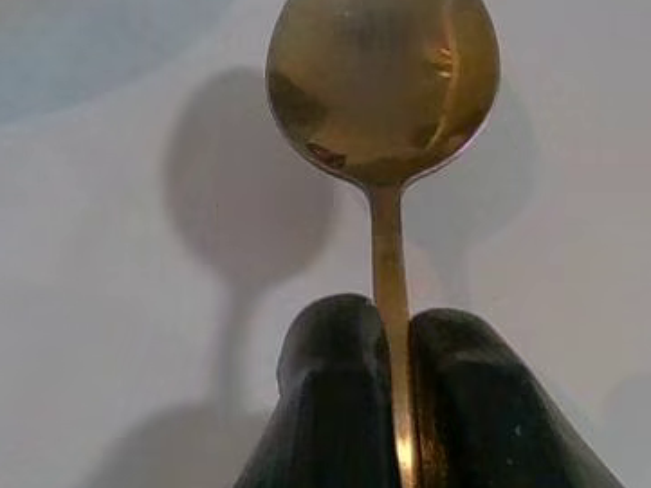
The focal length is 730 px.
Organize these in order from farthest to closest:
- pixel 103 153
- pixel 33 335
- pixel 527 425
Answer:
1. pixel 103 153
2. pixel 33 335
3. pixel 527 425

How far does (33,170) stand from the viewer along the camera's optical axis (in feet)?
0.482

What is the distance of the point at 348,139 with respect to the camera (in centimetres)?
13.1

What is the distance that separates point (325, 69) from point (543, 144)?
0.164ft

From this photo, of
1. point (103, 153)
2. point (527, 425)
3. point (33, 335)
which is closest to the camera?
point (527, 425)

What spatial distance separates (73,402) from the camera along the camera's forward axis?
11.7 cm

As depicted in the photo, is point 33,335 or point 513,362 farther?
point 33,335

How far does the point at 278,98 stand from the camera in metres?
0.136

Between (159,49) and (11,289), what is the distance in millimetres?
69

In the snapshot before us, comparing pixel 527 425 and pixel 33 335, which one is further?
pixel 33 335

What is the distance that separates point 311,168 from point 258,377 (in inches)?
1.79

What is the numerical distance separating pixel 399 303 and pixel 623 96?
8.8 centimetres

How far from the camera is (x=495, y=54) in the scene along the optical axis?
0.445ft

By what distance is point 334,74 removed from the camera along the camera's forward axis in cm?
13.3

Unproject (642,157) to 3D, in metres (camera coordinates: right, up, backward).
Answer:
(0.066, 0.018, -0.153)

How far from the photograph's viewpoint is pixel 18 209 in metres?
0.141

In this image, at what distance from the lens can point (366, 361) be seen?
0.256ft

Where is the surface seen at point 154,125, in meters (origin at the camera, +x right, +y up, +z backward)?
(-0.036, 0.025, -0.155)

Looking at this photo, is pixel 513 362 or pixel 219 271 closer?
pixel 513 362

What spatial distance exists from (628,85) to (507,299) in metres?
0.069

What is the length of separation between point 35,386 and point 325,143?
6.4 cm

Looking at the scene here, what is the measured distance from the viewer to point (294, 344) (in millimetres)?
93

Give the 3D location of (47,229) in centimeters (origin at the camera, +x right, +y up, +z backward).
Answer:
(-5.2, 0.3, -13.8)
